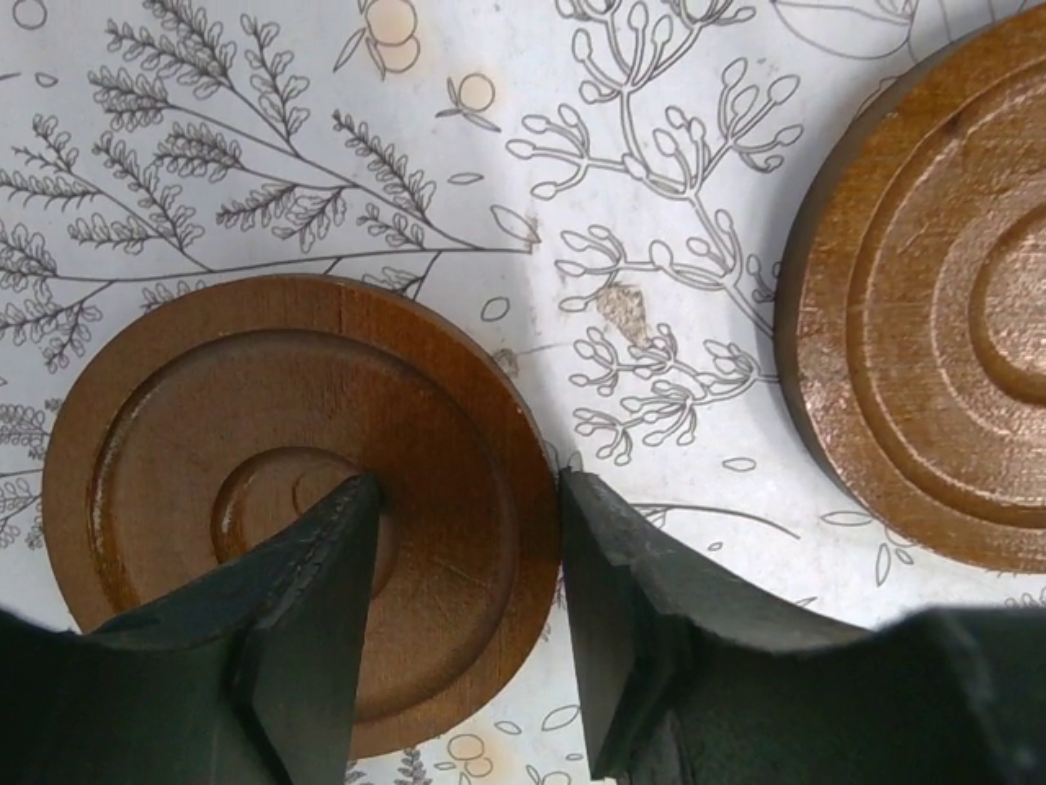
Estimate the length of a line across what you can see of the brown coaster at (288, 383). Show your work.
Physical size ≈ 10.8 cm
Edges: (76, 386), (548, 606)
Size in pixels = √((548 − 76)² + (606 − 386)²) = 521 px
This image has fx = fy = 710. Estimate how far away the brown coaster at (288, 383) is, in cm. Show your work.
Depth = focal length × physical size ÷ size in pixels = 710 × 10.8 ÷ 521 = 14.7 cm
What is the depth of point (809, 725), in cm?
4.3
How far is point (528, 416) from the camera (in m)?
0.143
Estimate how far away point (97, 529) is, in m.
0.150
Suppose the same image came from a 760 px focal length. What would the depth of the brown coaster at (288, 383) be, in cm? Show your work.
Depth = focal length × physical size ÷ size in pixels = 760 × 10.8 ÷ 521 = 15.8 cm
